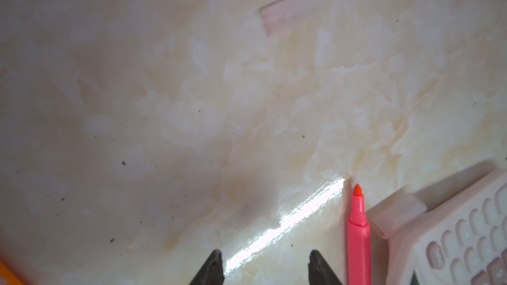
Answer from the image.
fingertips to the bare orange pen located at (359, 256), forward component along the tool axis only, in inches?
1.2 inches
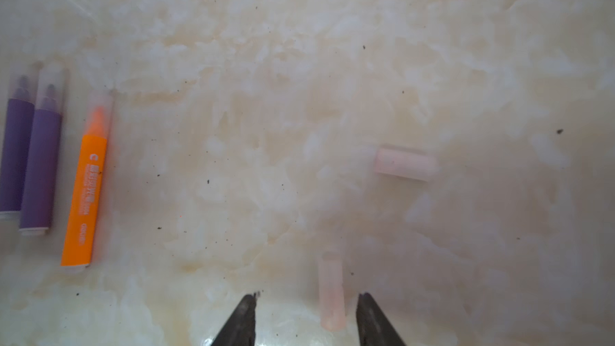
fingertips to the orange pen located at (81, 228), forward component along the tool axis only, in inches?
3.0 inches
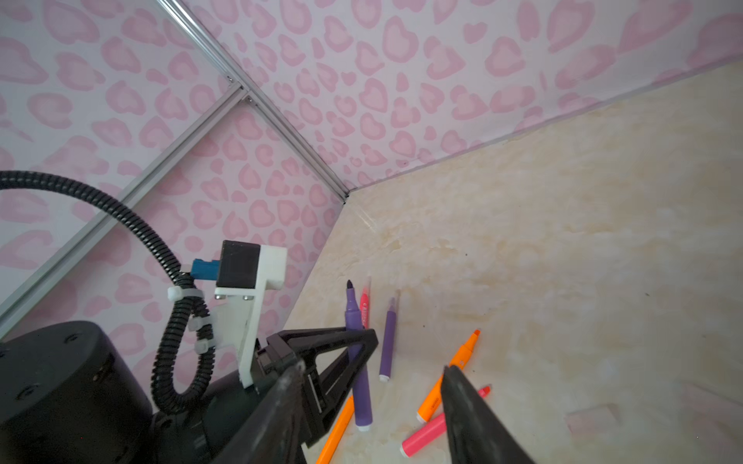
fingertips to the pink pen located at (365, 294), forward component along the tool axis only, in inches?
13.1 inches
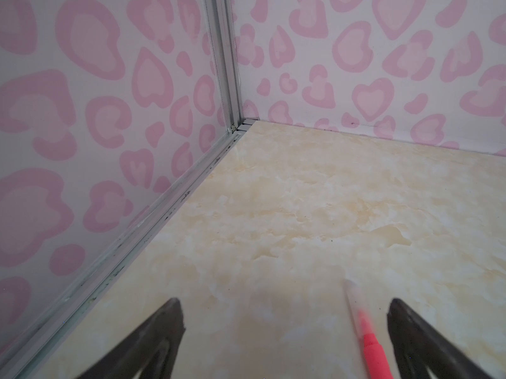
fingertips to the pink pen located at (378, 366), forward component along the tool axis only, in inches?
0.8 inches
